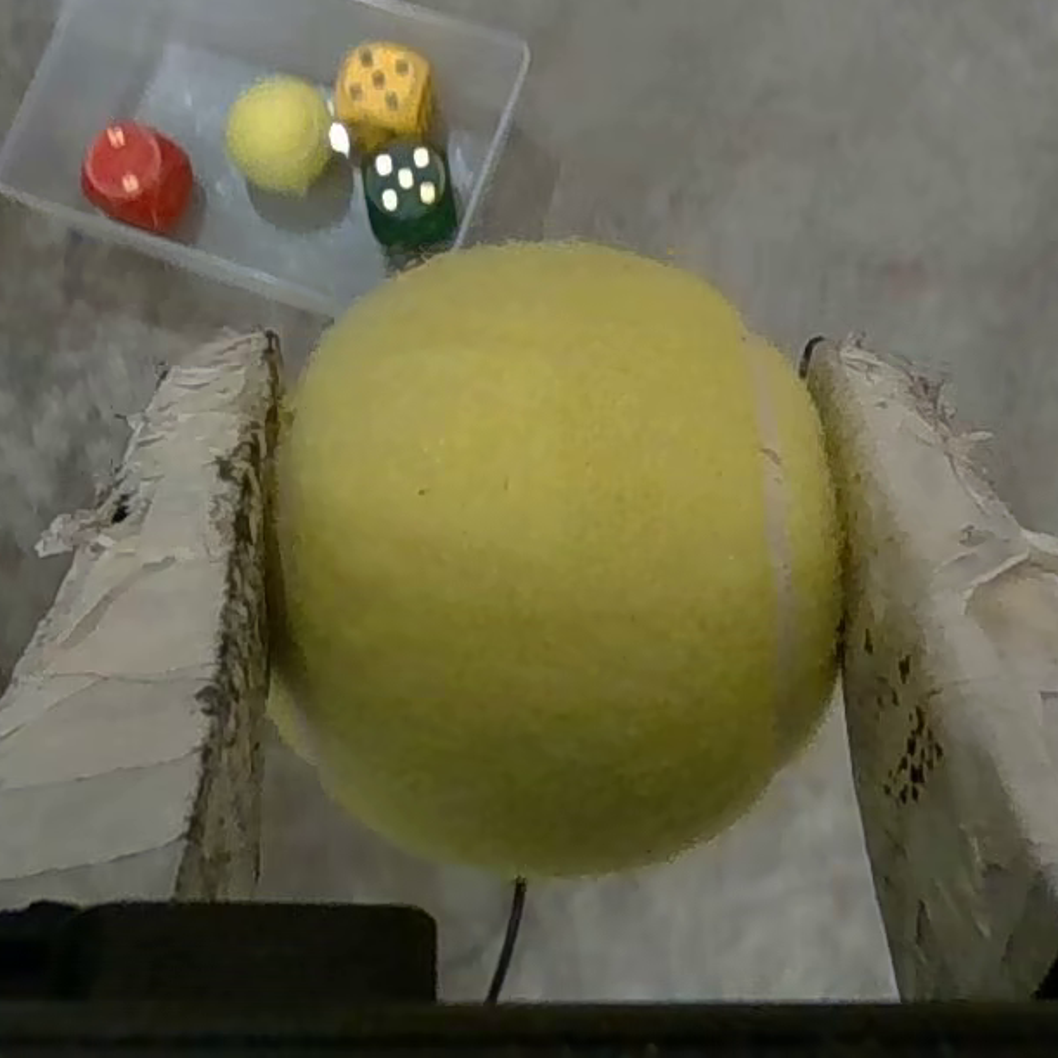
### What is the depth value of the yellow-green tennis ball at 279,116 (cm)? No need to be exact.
64

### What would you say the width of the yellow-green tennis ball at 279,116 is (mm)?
61

